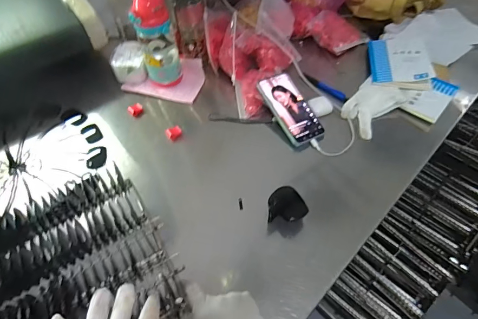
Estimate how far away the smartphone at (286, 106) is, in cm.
71.2
